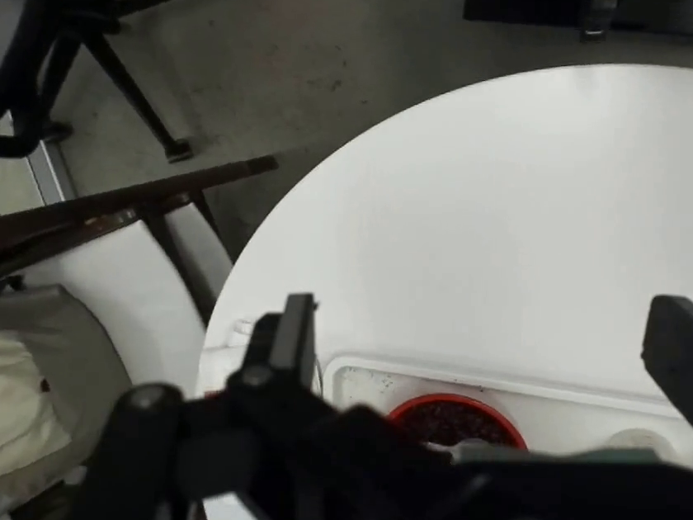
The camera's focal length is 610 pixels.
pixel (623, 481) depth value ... 0.09 metres
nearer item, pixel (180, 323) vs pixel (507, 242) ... Pixel (507, 242)
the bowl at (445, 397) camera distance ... 0.62 metres
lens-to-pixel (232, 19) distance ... 1.47 metres
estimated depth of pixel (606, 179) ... 0.57 metres
